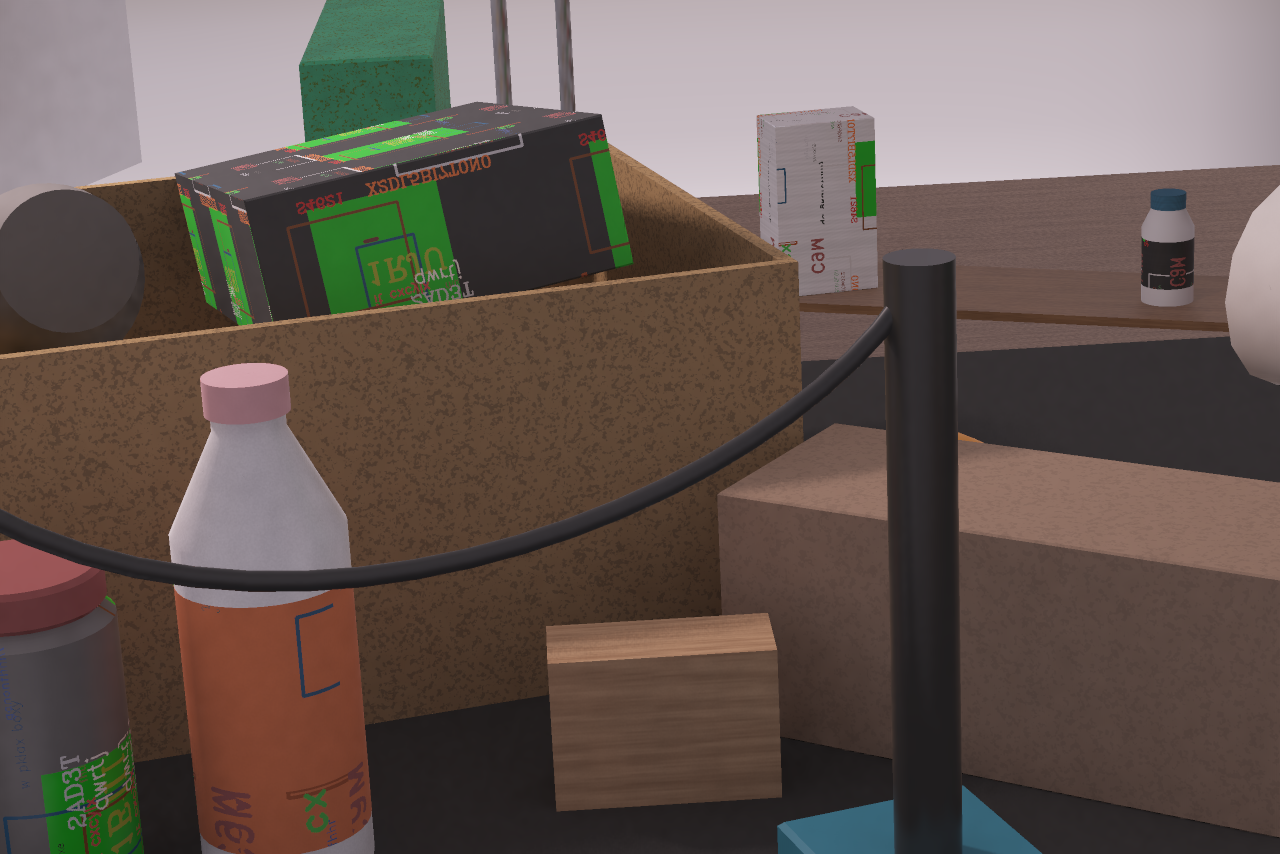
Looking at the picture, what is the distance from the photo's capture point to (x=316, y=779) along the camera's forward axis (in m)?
0.944

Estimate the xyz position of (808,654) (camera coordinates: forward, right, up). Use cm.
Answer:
(104.1, 6.5, -8.8)

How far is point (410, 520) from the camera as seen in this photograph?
3.519 feet

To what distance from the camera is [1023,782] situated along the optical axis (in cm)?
100.6

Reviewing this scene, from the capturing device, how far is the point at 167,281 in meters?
1.316

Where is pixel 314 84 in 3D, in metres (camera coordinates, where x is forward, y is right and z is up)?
(3.255, -0.392, 0.413)

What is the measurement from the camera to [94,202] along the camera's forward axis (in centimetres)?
115.4

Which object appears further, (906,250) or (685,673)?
(685,673)

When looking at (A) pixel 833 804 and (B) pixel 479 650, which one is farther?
(B) pixel 479 650

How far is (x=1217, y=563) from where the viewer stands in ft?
3.101

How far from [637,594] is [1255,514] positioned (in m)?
0.259

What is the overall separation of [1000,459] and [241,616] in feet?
1.042

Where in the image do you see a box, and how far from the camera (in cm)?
(407,214), 109.2 cm

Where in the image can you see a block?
[664, 711]

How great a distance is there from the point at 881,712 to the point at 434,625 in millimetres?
186

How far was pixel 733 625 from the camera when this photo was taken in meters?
1.016

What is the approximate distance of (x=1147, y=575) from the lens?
95.5 cm

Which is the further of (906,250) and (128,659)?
(128,659)

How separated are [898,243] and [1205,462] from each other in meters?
3.921
